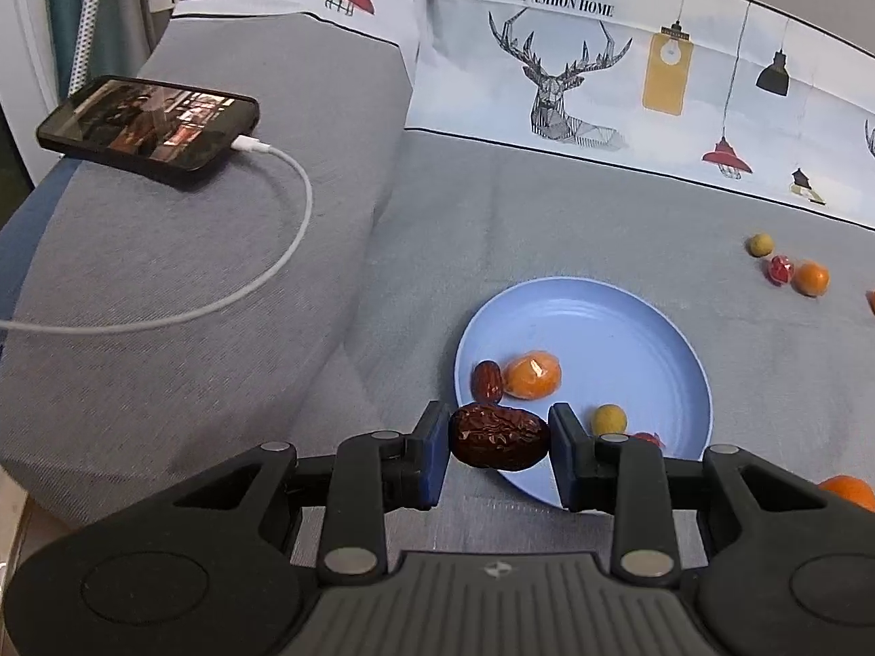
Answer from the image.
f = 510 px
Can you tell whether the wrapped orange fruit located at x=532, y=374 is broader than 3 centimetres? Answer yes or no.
Yes
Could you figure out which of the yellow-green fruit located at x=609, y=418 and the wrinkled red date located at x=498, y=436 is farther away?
The yellow-green fruit
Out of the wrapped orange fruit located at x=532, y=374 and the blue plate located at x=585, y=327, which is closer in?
The wrapped orange fruit
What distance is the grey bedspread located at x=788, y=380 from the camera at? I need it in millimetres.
415 millimetres
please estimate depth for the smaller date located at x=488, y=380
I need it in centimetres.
34.6 centimetres
